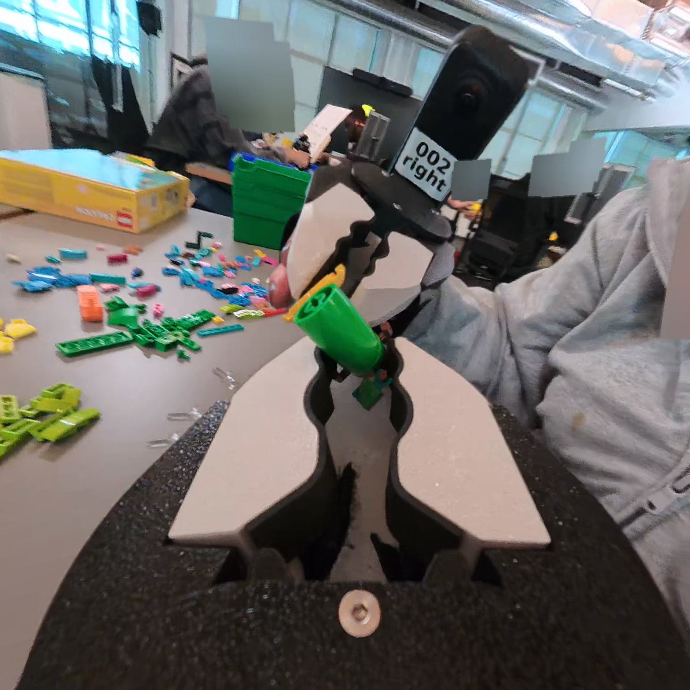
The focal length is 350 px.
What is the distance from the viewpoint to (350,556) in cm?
18.5

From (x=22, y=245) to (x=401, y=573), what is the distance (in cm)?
52.7

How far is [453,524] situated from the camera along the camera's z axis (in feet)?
0.204

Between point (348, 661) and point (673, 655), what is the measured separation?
45mm

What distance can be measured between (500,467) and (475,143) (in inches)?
7.81

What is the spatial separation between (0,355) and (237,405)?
0.901 feet

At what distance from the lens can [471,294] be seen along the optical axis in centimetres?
36.9

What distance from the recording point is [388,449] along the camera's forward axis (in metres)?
0.270

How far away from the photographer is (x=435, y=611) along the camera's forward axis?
4.7 cm

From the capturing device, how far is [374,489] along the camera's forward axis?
0.230m

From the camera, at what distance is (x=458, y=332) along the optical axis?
354 millimetres

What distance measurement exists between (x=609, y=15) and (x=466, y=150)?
5.642 meters

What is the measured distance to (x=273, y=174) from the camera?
62.0cm

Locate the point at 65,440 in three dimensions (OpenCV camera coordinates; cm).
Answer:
(-16.3, 5.7, 21.1)

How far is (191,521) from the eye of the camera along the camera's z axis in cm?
6.3

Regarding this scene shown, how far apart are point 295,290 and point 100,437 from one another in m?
0.170

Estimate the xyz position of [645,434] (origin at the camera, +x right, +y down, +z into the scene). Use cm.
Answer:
(18.2, 5.5, 20.5)

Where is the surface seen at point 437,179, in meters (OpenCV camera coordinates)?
(0.060, -0.105, 0.234)
